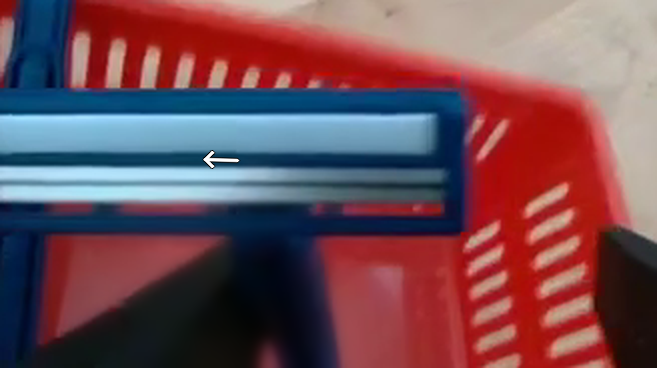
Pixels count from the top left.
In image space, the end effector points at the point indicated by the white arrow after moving up.
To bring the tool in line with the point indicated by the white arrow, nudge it left.
